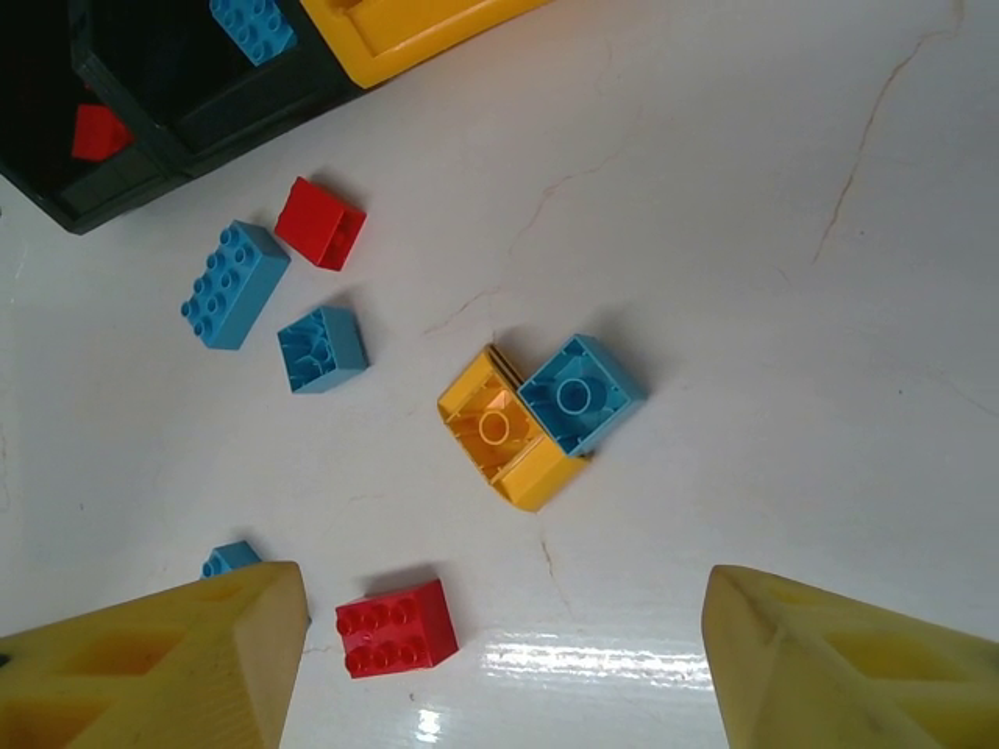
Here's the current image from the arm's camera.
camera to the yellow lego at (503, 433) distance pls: about 0.232 meters
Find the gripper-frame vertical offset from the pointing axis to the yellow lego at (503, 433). 0.052 meters down
